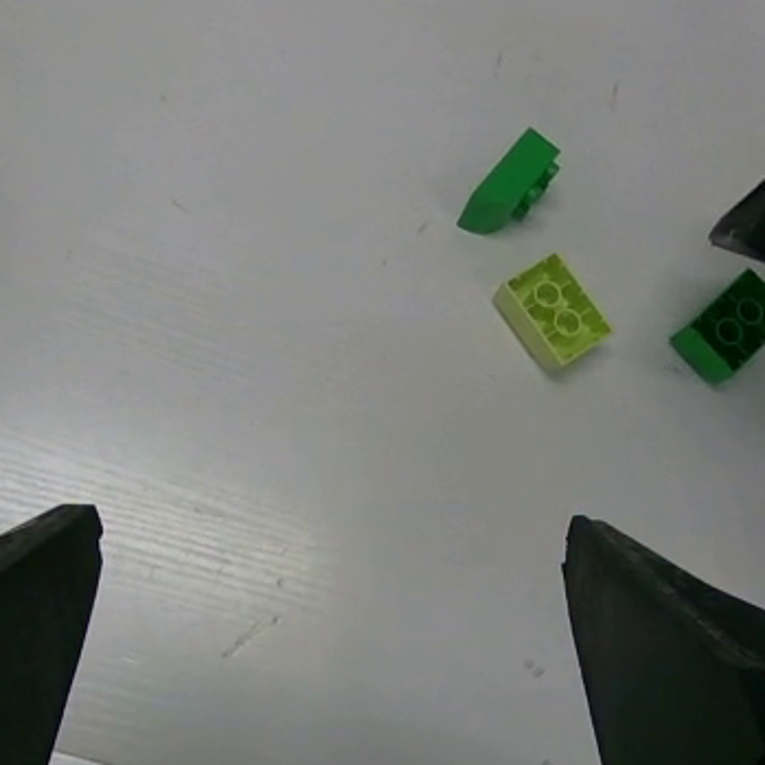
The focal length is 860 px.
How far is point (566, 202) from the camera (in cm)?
43.0
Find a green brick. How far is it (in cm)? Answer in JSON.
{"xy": [728, 332], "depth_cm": 40.8}
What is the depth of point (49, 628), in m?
0.129
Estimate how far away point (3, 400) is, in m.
0.375
